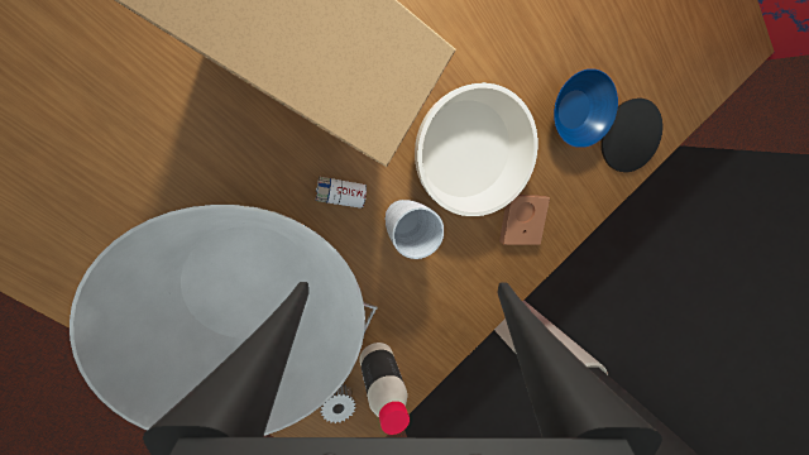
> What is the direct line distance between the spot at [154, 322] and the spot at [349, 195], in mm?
226
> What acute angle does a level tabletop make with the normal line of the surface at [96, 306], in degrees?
19
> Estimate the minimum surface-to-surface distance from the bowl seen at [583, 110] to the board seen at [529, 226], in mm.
67
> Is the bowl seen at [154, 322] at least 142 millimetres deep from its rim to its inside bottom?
No
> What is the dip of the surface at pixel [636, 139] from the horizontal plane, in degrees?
0
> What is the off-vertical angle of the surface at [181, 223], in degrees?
23
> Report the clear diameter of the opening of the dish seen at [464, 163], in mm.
131
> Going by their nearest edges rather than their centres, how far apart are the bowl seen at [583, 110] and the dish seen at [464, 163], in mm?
34
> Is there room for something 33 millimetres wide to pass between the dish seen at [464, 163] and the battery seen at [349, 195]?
Yes
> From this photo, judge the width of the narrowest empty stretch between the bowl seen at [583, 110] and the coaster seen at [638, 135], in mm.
21
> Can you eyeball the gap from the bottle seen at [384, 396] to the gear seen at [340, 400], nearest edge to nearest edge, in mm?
30
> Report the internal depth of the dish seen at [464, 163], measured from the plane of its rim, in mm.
35
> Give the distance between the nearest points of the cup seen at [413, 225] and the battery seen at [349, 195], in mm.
28
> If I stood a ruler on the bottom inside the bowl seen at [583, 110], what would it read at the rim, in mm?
21
